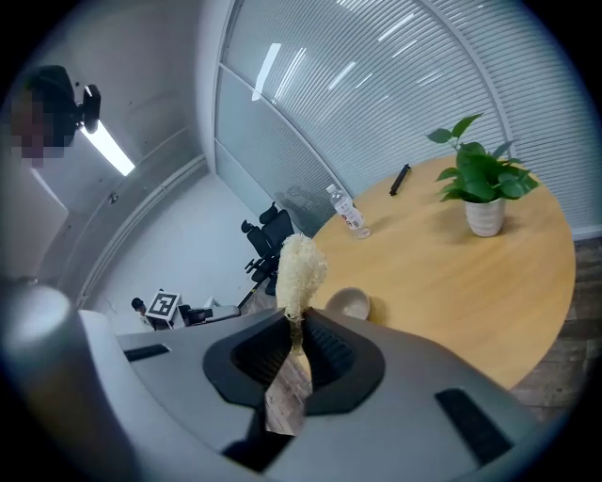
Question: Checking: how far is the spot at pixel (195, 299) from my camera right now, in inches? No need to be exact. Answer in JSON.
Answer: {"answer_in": 92}

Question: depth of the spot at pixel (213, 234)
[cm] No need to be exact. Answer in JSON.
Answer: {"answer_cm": 263}

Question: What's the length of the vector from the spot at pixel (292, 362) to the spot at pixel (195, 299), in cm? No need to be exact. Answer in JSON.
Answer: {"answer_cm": 241}

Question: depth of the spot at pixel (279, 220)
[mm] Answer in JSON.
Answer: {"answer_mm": 1622}

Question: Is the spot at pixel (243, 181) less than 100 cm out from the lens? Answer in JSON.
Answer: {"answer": false}

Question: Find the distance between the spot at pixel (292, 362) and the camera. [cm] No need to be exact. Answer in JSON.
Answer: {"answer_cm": 105}

